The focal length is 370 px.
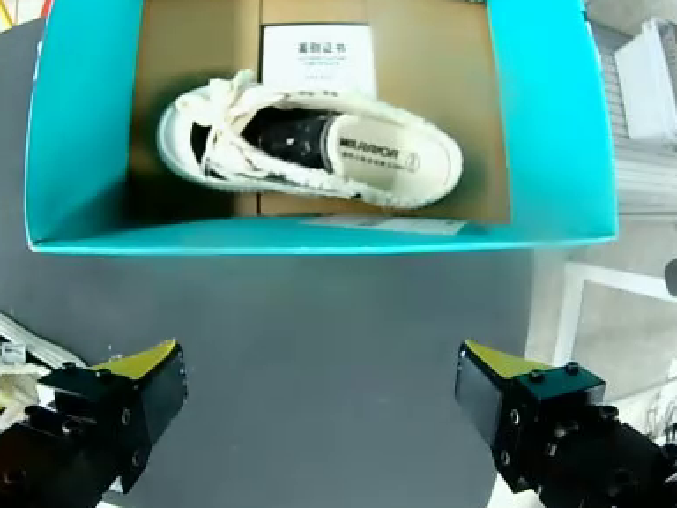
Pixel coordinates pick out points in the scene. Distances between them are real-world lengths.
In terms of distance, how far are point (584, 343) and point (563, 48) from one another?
724 mm

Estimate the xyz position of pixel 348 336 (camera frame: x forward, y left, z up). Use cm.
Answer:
(35.9, -1.0, -8.0)

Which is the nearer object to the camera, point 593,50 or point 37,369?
point 593,50

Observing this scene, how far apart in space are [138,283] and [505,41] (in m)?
0.451

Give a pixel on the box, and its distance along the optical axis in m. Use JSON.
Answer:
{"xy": [78, 66], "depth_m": 0.219}

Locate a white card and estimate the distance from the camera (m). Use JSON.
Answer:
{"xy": [309, 64], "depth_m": 0.331}

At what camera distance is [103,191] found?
0.283m

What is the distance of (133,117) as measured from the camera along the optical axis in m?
0.324

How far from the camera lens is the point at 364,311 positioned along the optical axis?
358mm

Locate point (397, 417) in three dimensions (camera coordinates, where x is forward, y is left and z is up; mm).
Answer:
(372, -64, -176)

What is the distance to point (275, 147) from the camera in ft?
0.866

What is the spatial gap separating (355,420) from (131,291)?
0.270 metres

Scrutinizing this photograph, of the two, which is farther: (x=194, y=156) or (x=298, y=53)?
(x=298, y=53)

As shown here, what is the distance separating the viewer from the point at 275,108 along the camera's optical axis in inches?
10.88

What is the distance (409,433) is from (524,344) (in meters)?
0.159

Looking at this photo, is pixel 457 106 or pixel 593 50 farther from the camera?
pixel 457 106

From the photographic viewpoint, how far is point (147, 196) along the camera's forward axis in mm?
334

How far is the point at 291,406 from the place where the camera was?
1.197 feet

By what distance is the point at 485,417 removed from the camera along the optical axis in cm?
10.0
